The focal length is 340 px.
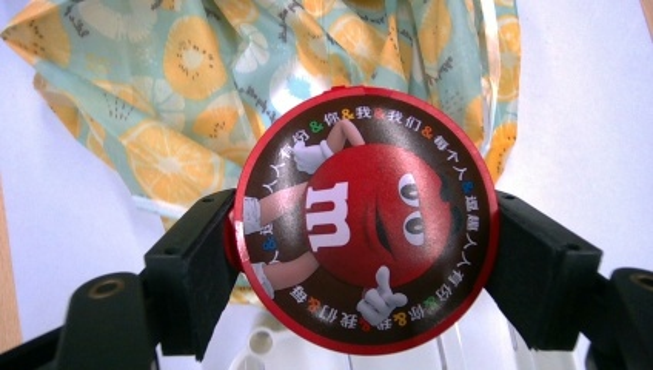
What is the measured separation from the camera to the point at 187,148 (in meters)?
0.175

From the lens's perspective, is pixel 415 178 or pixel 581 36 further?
pixel 581 36

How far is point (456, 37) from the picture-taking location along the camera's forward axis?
0.611 ft

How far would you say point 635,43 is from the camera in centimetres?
28.1

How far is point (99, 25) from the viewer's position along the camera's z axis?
0.621 ft

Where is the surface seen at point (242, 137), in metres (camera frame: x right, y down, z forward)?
(-0.052, -0.029, 0.211)

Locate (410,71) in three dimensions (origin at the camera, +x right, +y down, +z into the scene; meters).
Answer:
(0.061, -0.081, 0.240)

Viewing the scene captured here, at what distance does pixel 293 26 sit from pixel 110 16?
0.107 m

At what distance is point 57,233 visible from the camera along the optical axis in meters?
0.209

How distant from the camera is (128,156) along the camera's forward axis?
170mm

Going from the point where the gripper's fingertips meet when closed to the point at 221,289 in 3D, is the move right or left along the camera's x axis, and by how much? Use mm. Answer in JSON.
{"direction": "left", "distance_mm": 34}

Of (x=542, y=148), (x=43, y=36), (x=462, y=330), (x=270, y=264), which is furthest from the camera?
(x=542, y=148)

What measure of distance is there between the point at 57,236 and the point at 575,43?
0.407 meters

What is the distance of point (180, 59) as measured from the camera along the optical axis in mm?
201

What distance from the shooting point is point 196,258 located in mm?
68

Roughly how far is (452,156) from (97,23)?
0.211m

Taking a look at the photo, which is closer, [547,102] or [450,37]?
[450,37]

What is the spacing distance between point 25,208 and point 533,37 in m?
0.384

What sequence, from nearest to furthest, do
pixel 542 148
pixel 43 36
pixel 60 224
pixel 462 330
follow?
pixel 43 36 < pixel 60 224 < pixel 462 330 < pixel 542 148

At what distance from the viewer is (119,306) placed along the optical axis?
5.8 cm

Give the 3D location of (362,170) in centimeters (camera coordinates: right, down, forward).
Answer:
(0.9, -0.3, 8.2)

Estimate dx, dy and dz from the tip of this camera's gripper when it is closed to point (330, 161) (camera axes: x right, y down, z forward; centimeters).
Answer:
(-0.8, -1.2, -3.0)

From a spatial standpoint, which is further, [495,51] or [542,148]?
[542,148]

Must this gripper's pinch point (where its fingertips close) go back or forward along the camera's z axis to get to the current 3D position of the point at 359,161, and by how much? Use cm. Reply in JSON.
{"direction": "back", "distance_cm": 3.0}

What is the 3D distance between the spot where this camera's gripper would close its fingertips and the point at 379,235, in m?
0.031

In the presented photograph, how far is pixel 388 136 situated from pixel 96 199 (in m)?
0.211

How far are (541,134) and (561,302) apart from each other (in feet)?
0.775
